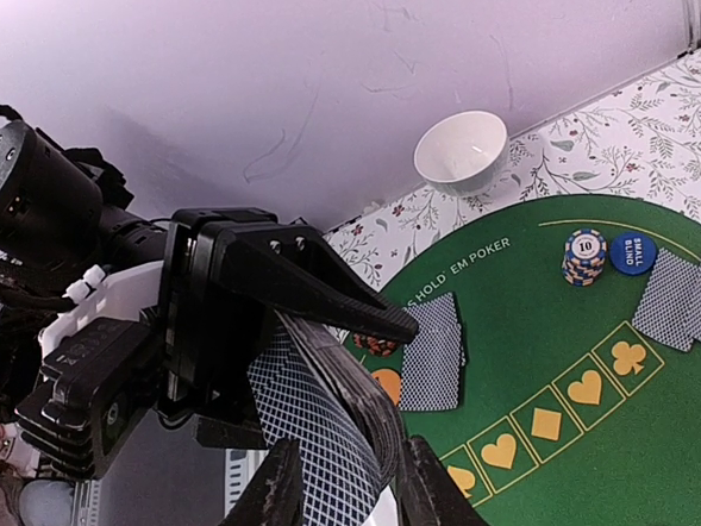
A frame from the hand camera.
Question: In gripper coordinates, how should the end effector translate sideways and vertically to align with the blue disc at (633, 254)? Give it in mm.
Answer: Right 275 mm, down 55 mm

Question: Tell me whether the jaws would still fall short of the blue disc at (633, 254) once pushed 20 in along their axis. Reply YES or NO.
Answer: NO

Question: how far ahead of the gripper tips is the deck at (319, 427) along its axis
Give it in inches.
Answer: 0.9 in

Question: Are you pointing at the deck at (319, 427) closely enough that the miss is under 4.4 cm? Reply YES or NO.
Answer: YES

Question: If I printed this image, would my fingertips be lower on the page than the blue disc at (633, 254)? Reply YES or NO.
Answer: YES

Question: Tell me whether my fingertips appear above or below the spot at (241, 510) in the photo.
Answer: Above

